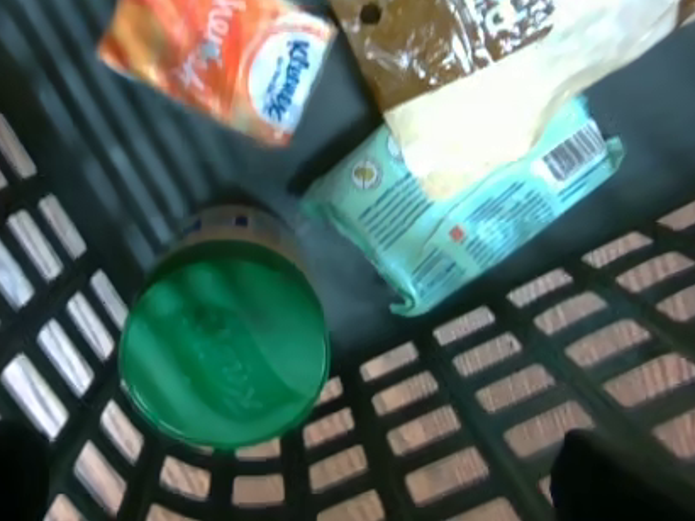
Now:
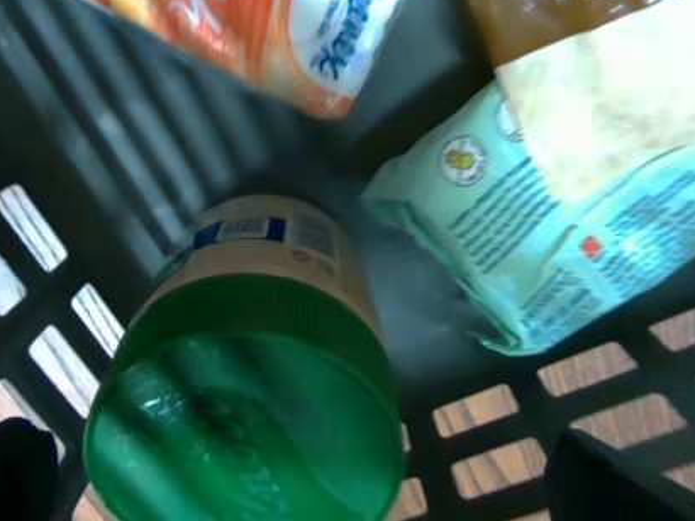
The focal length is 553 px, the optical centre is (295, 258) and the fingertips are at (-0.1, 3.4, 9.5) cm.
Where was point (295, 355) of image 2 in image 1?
[258, 274]
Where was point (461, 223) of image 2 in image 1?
[367, 215]
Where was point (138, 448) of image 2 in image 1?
[157, 349]
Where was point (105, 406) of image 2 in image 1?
[137, 315]
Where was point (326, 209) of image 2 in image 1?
[275, 215]
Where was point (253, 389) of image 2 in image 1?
[232, 302]
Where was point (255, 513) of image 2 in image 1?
[232, 398]
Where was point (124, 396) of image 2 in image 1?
[148, 302]
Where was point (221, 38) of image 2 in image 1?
[203, 93]
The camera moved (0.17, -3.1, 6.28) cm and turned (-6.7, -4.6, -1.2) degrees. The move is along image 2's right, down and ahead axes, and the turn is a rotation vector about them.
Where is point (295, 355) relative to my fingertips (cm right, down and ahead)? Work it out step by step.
In image 1: (258, 274)
Lens distortion: small
With the camera's turn undone = (258, 274) rotated by (6.7, 4.6, 1.2) degrees = (303, 209)
Shift in y = 209 − 355 = -146 px
Pixels from centre = 209 − 258 = -49 px
Depth = (focal length × move down − pixels from centre × move ahead) / shift = (553 × (-3.1) − (-49) × 6.28) / (-146) = (-1714.3 − (-307.72)) / (-146) = -1406.58 / (-146) = 9.6 cm
Right of the camera = (x − centre x) × depth / focal length = (295 − 295) × 9.6 / 553 = 0.0 cm
Down from the camera = (y − centre y) × depth / focal length = (355 − 258) × 9.6 / 553 = 1.7 cm
From the fingertips = (right, down, depth) − fingertips = (0.0, 1.7, 9.6) − (-0.1, 3.4, 9.5) = (0.1, -1.7, 0.1) cm
Would the fingertips close on that exact spot? maybe
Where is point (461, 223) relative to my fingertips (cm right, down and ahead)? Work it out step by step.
In image 1: (367, 215)
Lens distortion: small
With the camera's turn undone = (367, 215) rotated by (6.7, 4.6, 1.2) degrees = (416, 150)
Shift in y = 150 − 223 = -73 px
Pixels from centre = 150 − 258 = -108 px
Depth = (focal length × move down − pixels from centre × move ahead) / shift = (553 × (-3.1) − (-108) × 6.28) / (-73) = (-1714.3 − (-678.24)) / (-73) = -1036.06 / (-73) = 14.2 cm
Right of the camera = (x − centre x) × depth / focal length = (461 − 295) × 14.2 / 553 = 4.3 cm
Down from the camera = (y − centre y) × depth / focal length = (223 − 258) × 14.2 / 553 = -0.9 cm
From the fingertips = (right, down, depth) − fingertips = (4.3, -0.9, 14.2) − (-0.1, 3.4, 9.5) = (4.4, -4.3, 4.7) cm
Would the fingertips close on that exact spot? no
